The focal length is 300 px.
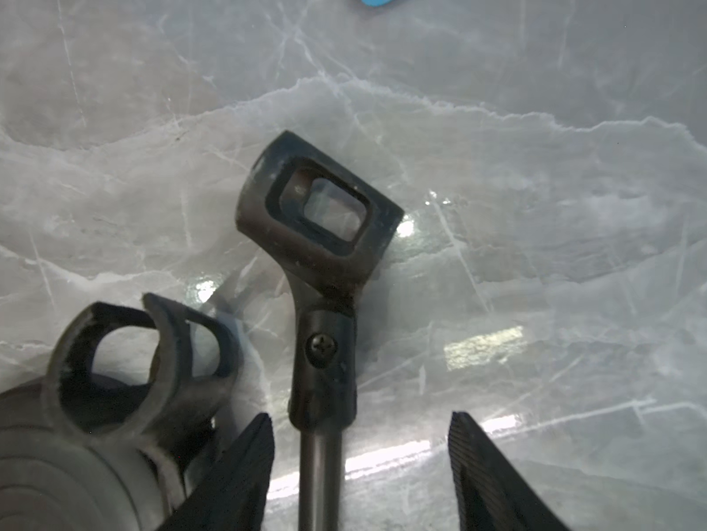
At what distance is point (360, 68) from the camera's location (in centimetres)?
12.1

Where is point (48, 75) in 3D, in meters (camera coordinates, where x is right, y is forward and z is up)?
(-0.132, 0.132, 0.077)

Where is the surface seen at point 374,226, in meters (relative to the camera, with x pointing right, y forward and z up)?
(0.007, 0.093, 0.012)

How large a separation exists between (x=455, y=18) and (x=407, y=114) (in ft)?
0.132

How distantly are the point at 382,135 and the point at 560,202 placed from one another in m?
0.077

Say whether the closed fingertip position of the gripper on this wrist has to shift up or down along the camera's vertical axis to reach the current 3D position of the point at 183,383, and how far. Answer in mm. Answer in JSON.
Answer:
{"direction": "up", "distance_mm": 18}

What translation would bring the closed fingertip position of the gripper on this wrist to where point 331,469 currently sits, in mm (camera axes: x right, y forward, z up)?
(-12, 16, -21)

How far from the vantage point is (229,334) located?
0.125 meters

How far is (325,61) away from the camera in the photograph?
0.122 meters

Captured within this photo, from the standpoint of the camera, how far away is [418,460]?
12.7cm

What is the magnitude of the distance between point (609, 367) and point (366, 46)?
159 millimetres

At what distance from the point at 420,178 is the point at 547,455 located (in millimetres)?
120

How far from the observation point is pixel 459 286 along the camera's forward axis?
0.123 meters

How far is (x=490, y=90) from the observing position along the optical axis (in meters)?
0.118

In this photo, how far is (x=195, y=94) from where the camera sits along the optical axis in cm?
12.7

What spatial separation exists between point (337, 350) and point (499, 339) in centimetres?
6.9

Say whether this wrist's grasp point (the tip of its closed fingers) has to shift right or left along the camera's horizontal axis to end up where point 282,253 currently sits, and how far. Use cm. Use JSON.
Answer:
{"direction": "left", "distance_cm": 2.7}

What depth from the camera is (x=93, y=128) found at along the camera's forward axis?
0.131 metres

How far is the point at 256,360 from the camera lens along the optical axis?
0.130 meters

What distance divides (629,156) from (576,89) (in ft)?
0.108

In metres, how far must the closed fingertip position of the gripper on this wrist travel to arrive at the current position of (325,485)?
0.034

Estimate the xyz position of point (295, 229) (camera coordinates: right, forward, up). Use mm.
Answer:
(-18, 95, 11)
